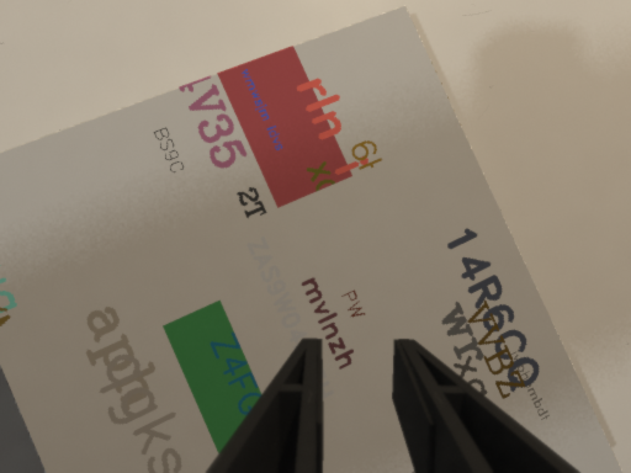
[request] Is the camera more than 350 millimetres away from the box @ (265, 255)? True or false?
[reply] false
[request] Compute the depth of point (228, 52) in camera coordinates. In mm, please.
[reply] around 188 millimetres
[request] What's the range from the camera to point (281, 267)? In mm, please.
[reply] around 161 millimetres
